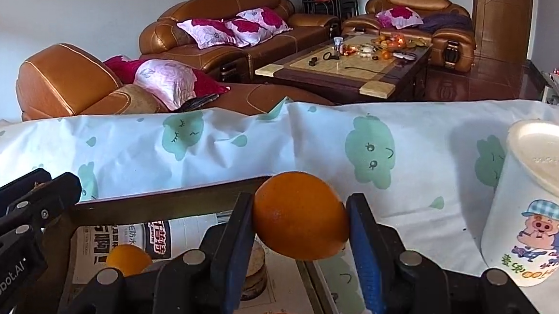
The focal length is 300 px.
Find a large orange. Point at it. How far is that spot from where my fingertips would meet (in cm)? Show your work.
Where the fingertips would meet: pixel (301, 206), depth ≈ 12.9 cm
Large orange: pixel (301, 216), depth ≈ 10.1 cm
Ahead = object depth - fingertip depth = 10.1 - 12.9 = -2.8 cm
Right of the fingertips ≈ 0.0 cm
Down from the fingertips ≈ -0.4 cm
Total distance = sqrt(ahead^2 + right^2 + down^2) = sqrt((-2.8)^2 + 0.0^2 + (-0.4)^2) = 2.8 cm
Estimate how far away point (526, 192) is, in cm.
13.2
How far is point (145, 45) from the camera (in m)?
2.278
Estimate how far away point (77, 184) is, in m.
0.131
